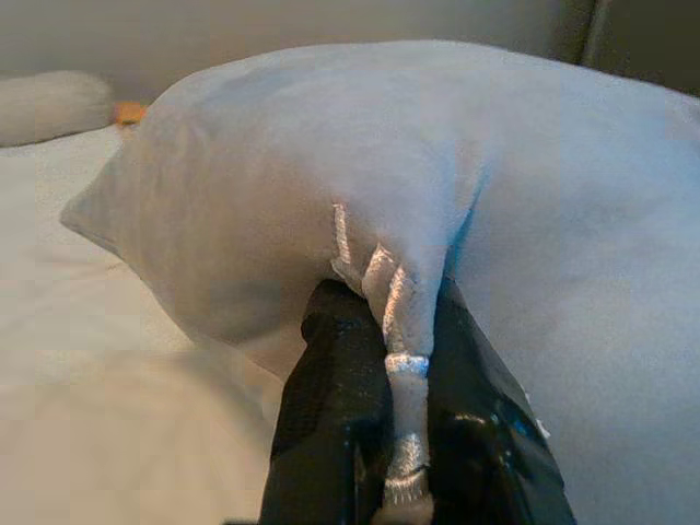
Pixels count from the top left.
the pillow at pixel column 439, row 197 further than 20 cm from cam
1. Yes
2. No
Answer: 2.
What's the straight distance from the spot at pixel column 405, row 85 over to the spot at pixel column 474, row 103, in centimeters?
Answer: 2.2 cm
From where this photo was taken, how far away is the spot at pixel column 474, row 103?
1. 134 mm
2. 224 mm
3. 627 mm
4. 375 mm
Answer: 1.
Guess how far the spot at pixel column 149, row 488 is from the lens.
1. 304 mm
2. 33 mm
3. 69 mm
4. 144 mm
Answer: 1.
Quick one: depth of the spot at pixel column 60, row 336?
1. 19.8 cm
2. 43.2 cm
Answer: 2.
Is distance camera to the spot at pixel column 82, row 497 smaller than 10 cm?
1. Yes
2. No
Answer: 2.
